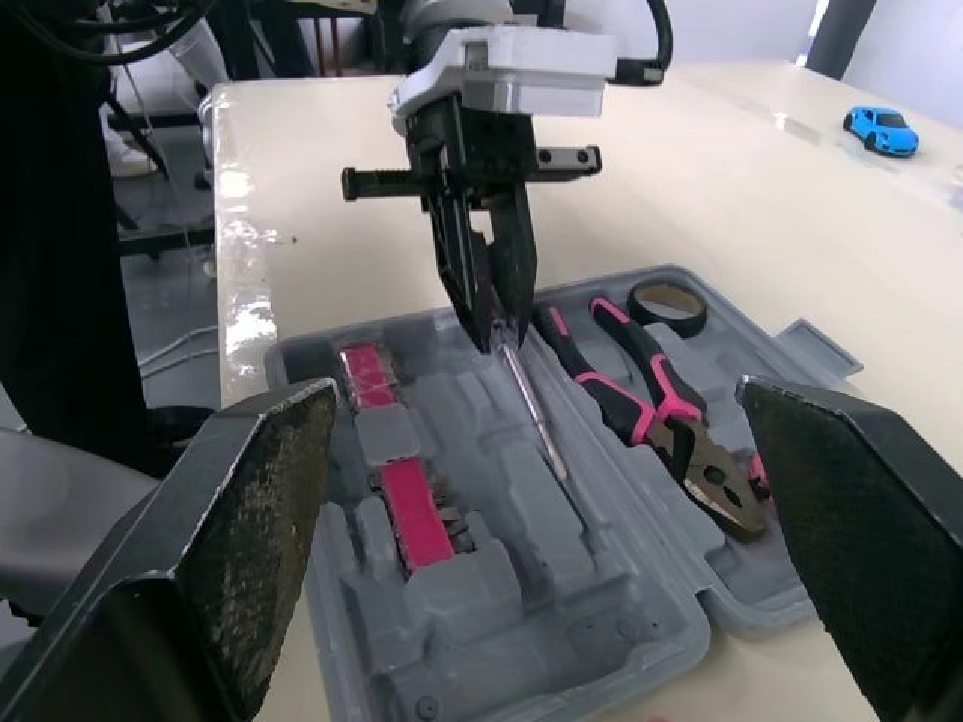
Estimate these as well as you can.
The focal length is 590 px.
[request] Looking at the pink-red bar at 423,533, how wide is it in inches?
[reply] 0.6
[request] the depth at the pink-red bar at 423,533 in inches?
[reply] 8.3
